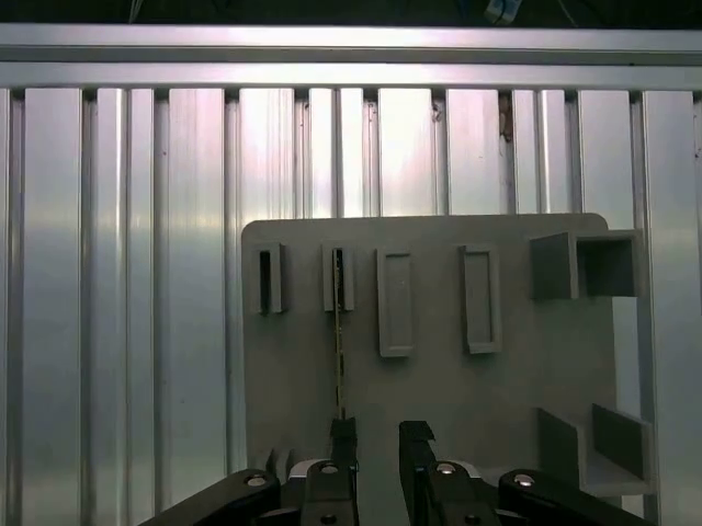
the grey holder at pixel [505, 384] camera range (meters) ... 0.238
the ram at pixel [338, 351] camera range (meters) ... 0.231
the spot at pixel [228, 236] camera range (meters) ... 0.245
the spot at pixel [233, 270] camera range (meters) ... 0.245
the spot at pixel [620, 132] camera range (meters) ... 0.256
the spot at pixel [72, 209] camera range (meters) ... 0.241
